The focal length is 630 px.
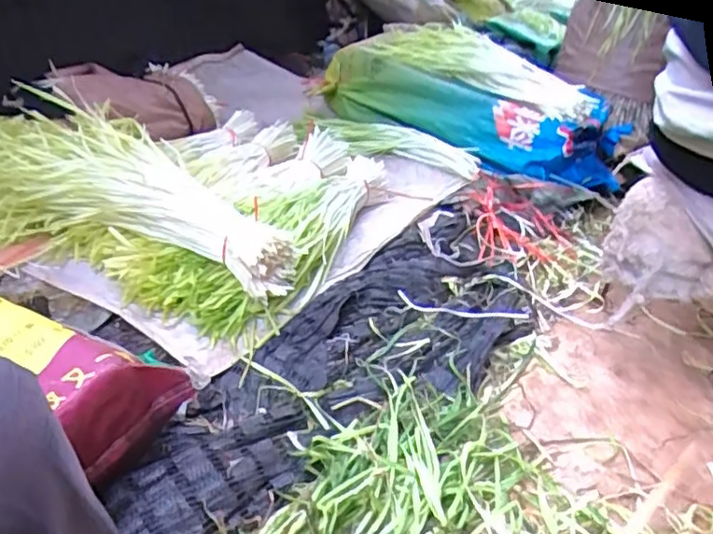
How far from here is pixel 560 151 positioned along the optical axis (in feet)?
4.651

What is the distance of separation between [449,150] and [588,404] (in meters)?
0.750

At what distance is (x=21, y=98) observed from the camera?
1.210m

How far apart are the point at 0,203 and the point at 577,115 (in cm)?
121.0

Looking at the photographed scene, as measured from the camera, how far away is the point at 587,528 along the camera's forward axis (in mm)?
742

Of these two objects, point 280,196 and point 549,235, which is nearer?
point 280,196

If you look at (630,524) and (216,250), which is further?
(216,250)

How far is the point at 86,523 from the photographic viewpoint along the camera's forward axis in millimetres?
174

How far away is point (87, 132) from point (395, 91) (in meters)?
0.745

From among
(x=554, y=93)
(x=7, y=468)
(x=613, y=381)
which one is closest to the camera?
(x=7, y=468)

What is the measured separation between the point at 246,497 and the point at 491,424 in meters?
0.343

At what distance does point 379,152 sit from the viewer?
1.465 metres

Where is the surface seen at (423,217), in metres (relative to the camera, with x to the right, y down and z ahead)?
(0.135, -0.099, 1.268)

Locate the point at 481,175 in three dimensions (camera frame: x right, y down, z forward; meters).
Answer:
(0.291, -0.215, 1.466)

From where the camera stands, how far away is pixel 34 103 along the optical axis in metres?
1.198

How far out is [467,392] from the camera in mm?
888

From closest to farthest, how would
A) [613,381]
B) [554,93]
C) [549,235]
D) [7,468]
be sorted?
[7,468] < [613,381] < [549,235] < [554,93]

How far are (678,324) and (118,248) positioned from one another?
98.6 cm

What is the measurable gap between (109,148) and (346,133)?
609mm

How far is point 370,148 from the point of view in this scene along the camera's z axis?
148.0 cm

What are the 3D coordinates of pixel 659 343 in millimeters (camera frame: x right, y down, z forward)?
(527, 132, 1092)

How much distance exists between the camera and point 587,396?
950mm

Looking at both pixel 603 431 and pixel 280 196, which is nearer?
pixel 603 431
